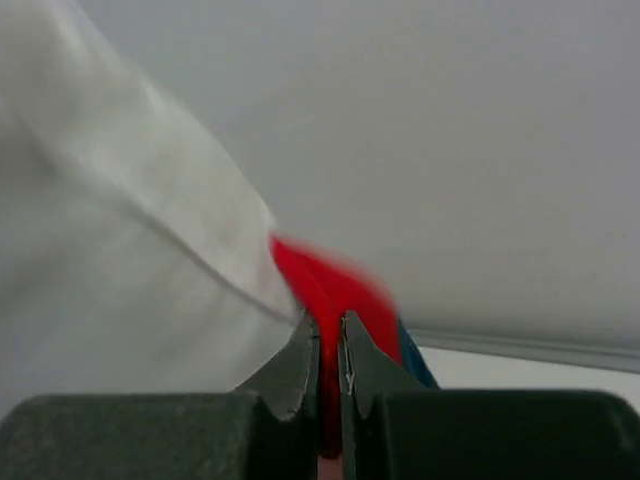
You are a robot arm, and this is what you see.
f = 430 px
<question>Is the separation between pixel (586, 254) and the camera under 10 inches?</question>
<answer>nope</answer>
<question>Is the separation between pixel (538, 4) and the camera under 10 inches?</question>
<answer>nope</answer>
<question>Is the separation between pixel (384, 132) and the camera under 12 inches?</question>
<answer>nope</answer>
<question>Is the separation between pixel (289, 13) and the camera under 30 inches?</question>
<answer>yep</answer>
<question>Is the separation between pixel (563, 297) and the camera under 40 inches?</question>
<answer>yep</answer>
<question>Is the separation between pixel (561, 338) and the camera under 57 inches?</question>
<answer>yep</answer>
